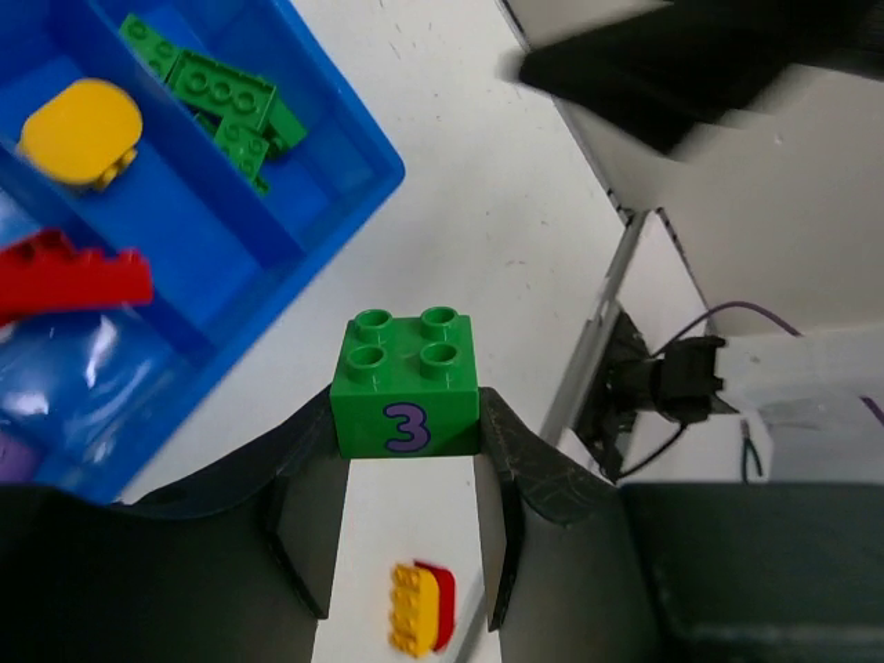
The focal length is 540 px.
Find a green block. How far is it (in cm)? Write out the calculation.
Location: (405, 401)
Edges: (331, 385), (476, 380)
Apparent size = √((476 - 331)² + (385 - 380)²) = 145 px
Actual size ≈ 3.2 cm
Depth = focal length × actual size / apparent size = 540 × 3.2 / 145 = 11.9 cm
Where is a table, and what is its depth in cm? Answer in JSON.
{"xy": [484, 207], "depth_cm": 55.2}
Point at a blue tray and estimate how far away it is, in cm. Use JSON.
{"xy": [352, 131], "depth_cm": 35.9}
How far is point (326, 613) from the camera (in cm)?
11.4
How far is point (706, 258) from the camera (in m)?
0.846
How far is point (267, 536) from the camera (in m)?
0.074
